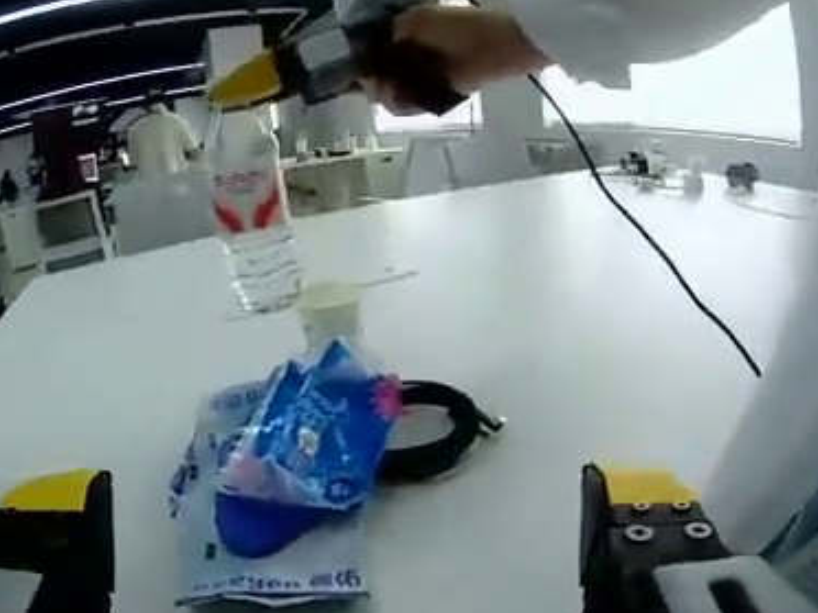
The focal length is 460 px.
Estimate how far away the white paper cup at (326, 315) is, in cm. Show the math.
Physical size ≈ 5.4 cm
Edge pixels: (300, 317), (359, 314)
Apparent size = √((359 - 300)² + (317 - 314)²) = 59 px
Depth = focal length · physical size / apparent size = 460 · 5.4 / 59 = 42.1 cm
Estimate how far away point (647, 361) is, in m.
0.38
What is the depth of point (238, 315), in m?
0.64
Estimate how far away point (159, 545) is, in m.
0.25
